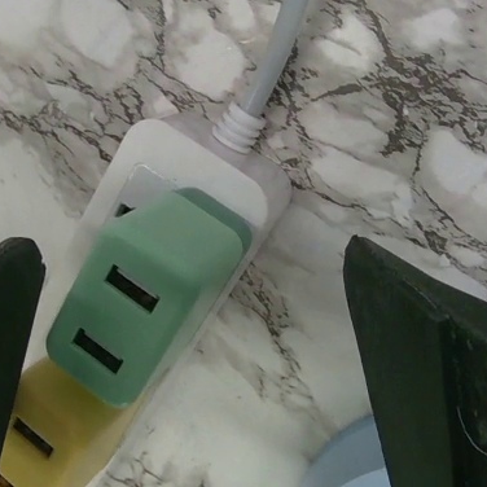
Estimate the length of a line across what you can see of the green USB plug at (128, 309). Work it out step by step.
True size ≈ 5.7 cm
Opposite edges: (82, 382), (204, 194)
Size in pixels = sqrt((204 - 82)^2 + (382 - 194)^2) = 224 px
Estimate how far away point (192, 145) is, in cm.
15.8
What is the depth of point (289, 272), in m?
0.187
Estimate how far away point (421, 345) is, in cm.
9.3
